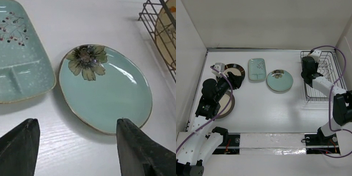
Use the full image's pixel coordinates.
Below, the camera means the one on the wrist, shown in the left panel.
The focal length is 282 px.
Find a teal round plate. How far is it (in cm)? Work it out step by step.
Pixel: (105, 87)
Edges: (65, 54), (144, 124)
Span in pixels = √((144 - 65)² + (124 - 54)²) = 106 px
Real span ≈ 19.5 cm
Depth = focal length × real span / span in pixels = 282 × 19.5 / 106 = 51.9 cm
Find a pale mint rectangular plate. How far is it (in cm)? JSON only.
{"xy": [1, 49], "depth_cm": 48.7}
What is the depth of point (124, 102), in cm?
54.4
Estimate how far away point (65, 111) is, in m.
0.485
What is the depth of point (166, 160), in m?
0.087
